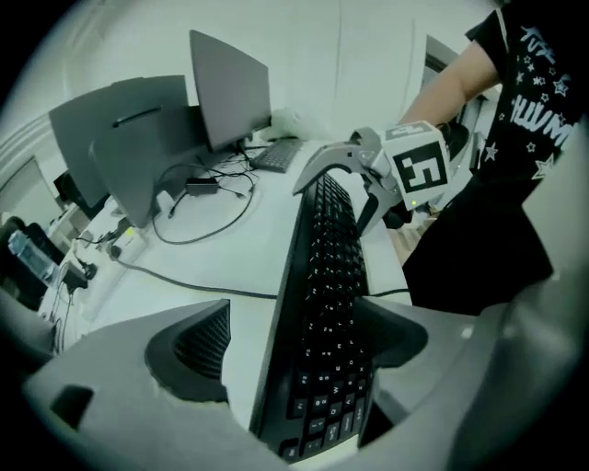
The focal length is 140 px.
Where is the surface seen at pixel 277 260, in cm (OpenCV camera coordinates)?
(-3.0, 4.7, 23.0)

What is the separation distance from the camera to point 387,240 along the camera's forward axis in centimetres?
27.3

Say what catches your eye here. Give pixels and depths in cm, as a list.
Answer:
- keyboard (327, 275): 14.4 cm

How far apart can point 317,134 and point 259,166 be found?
26.70 inches

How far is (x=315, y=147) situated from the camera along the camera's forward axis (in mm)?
733

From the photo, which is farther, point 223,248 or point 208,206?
point 208,206

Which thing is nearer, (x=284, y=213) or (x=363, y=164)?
(x=363, y=164)

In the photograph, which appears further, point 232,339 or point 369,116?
point 369,116

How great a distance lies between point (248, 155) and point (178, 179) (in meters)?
0.355

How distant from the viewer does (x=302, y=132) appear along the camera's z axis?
794 millimetres

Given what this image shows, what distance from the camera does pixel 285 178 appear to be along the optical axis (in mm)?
437

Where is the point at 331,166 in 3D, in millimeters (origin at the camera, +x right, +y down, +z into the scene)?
(48, -89, 170)

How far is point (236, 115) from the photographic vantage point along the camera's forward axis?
39.8 cm

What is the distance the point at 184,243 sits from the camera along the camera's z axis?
243 mm

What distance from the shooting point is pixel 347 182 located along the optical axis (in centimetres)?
44.5

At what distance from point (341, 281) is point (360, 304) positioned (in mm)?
85

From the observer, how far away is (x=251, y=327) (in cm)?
15.7

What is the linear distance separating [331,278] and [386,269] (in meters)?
0.149
